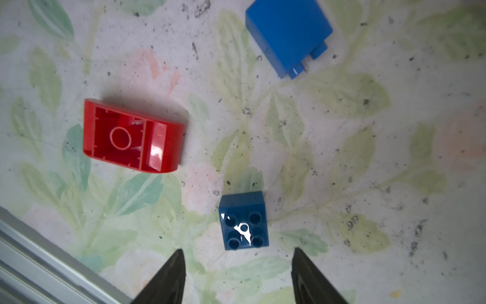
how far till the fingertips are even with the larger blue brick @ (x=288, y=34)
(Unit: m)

0.050 m

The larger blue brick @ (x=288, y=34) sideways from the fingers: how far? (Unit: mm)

right by 26 mm

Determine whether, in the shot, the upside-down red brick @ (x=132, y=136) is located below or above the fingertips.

above

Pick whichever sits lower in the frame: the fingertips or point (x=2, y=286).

point (x=2, y=286)

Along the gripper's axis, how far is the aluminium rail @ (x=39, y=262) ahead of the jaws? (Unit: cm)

3.9 cm

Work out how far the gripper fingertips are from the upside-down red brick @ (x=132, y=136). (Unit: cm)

9.9 cm

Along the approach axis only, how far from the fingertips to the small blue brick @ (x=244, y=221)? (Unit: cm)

2.5 cm

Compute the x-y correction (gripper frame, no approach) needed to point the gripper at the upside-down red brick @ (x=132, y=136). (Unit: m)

left by 0.073 m and up by 0.048 m

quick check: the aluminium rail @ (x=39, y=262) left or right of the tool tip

left

